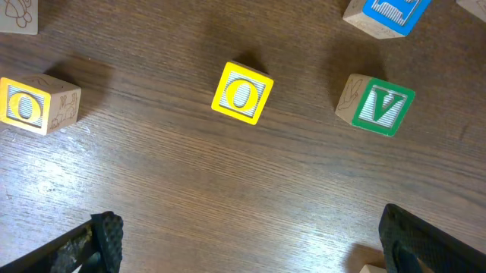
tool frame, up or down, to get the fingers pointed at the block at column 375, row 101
Up
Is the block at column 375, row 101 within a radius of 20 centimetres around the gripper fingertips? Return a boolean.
True
